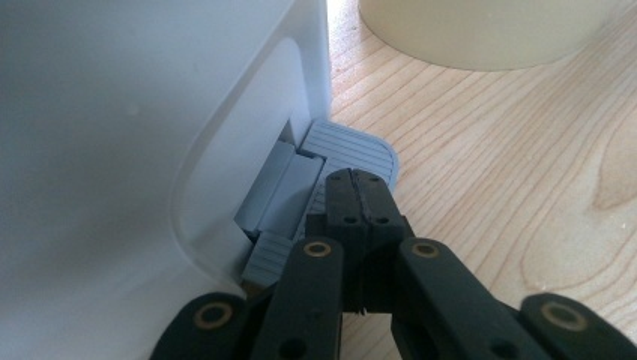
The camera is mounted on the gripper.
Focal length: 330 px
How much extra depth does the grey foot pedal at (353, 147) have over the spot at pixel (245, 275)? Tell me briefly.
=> Estimated 3.9cm.
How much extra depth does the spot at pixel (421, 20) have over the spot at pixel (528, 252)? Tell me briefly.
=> Estimated 3.2cm.
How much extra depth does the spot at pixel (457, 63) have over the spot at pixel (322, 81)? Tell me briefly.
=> Estimated 4.0cm.
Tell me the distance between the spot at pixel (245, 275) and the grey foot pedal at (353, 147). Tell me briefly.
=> About 6.6cm.
